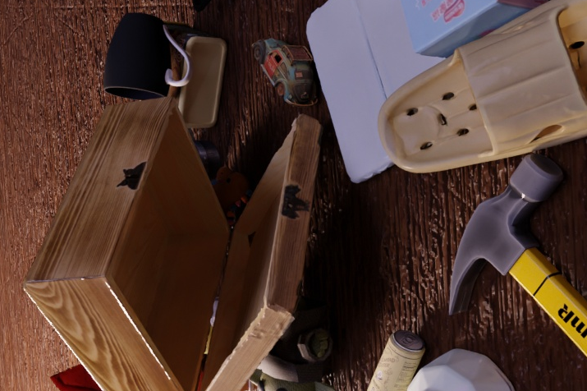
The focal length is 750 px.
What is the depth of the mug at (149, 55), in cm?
97.7
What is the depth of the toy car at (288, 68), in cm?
87.7
